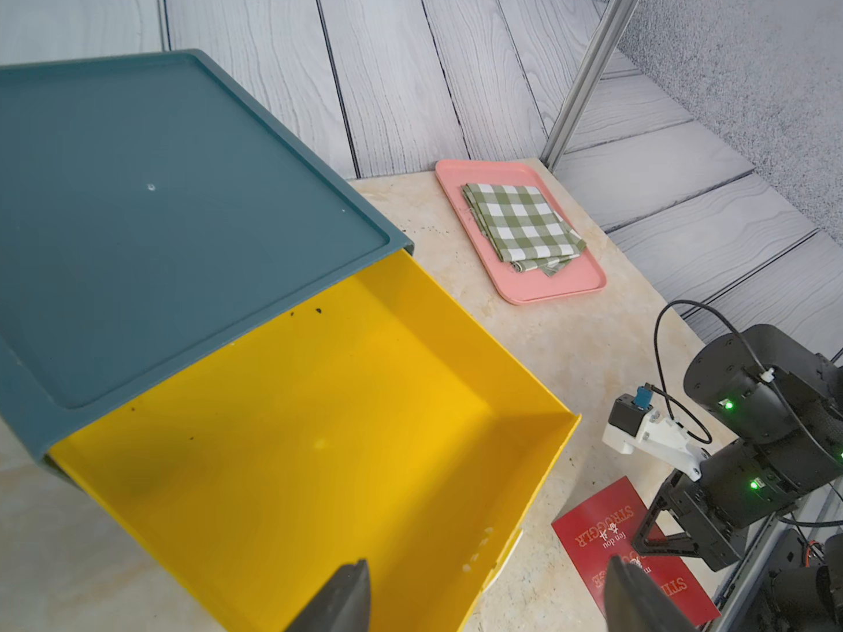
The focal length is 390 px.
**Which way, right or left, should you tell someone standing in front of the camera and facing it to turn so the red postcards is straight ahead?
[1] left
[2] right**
1

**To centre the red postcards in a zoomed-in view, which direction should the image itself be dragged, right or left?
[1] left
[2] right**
1

